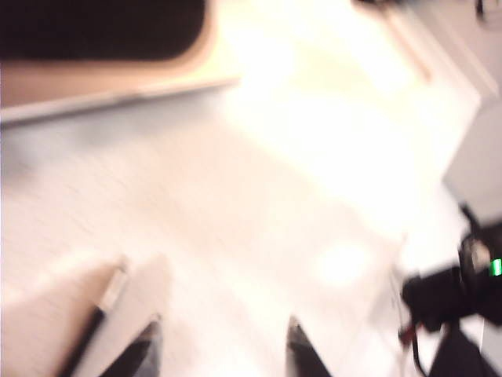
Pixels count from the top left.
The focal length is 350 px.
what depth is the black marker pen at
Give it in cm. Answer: 16 centimetres
